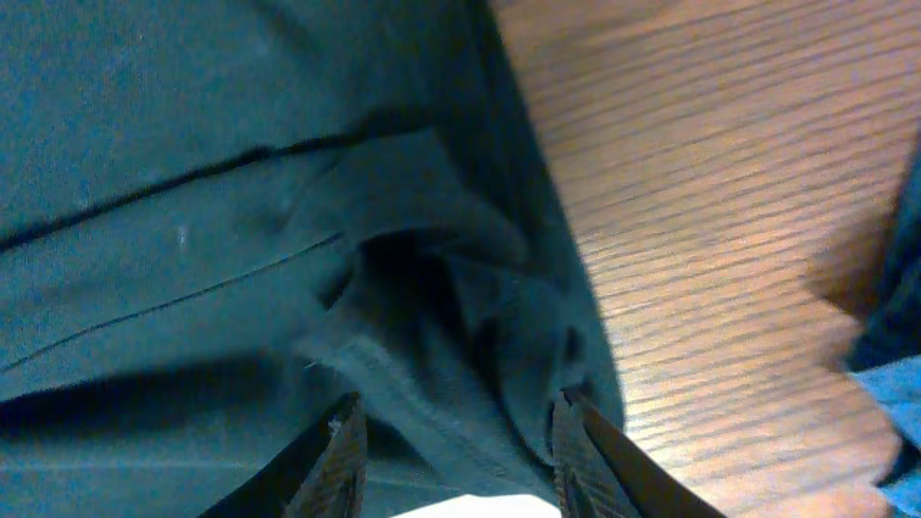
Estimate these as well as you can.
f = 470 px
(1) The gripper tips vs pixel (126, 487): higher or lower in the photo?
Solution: higher
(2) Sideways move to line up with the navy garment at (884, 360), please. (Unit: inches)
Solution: right 4.5
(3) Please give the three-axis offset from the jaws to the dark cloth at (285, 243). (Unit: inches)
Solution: left 2.0, up 0.6 and forward 2.3
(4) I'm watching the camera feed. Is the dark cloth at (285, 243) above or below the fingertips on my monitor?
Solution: above
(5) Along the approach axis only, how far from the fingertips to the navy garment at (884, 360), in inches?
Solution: 1.2
